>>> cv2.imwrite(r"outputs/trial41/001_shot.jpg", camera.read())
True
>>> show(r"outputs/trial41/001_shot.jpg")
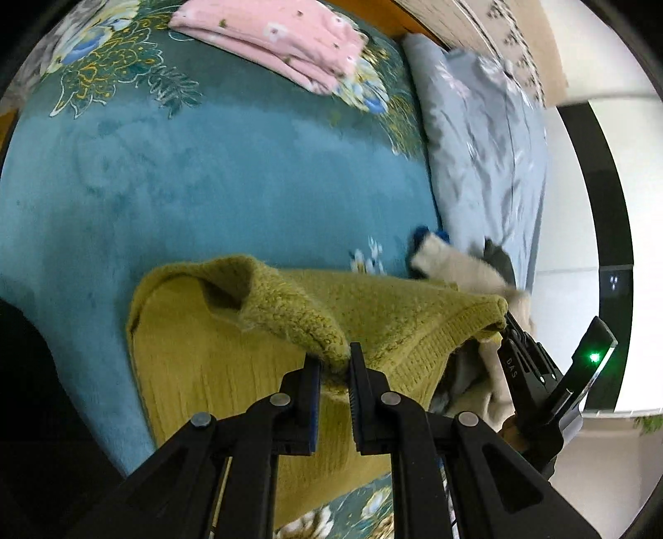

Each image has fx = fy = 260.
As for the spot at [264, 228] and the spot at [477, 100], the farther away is the spot at [477, 100].
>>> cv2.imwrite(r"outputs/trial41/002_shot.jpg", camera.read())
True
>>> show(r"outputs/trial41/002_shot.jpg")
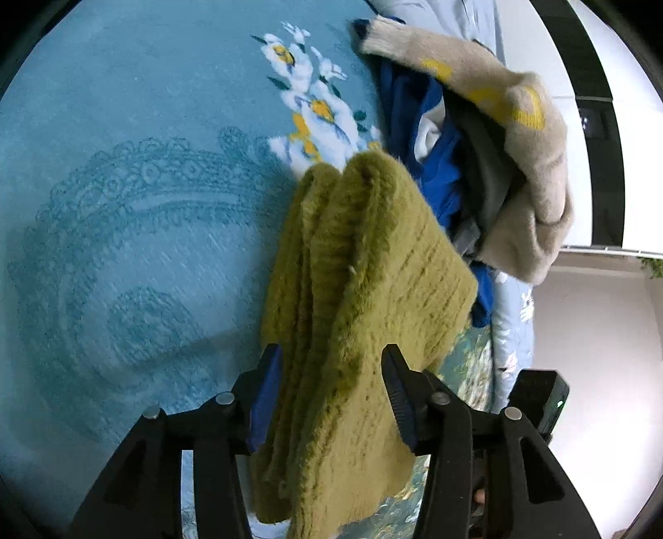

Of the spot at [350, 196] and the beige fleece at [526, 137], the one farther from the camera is the beige fleece at [526, 137].
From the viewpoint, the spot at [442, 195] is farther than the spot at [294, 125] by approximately 0.119 meters.
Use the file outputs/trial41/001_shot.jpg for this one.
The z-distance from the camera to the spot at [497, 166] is 0.579 meters.
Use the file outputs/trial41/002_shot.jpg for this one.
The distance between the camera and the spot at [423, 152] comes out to 0.233 meters.
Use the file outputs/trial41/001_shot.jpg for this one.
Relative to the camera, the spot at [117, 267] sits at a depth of 0.177 meters.
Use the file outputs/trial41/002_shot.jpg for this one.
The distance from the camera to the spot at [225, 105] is 0.124 meters.
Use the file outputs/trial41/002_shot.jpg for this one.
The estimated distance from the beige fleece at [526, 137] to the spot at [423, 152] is 0.124 meters.
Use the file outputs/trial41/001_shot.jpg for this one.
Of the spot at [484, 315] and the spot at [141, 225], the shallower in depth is the spot at [484, 315].
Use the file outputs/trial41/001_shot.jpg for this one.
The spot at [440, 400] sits 0.443 meters from the camera.
